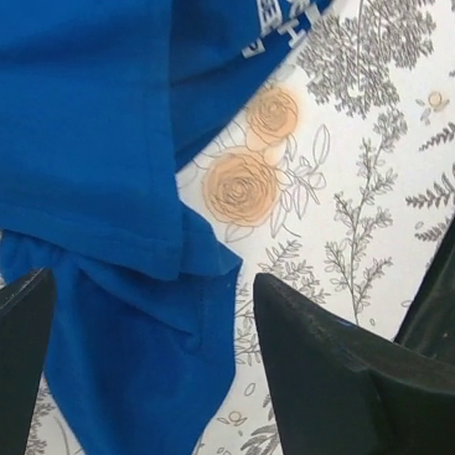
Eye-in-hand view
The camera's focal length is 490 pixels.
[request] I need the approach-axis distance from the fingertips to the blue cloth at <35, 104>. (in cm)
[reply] 6.7 cm
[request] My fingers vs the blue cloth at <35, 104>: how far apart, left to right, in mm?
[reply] left 44 mm
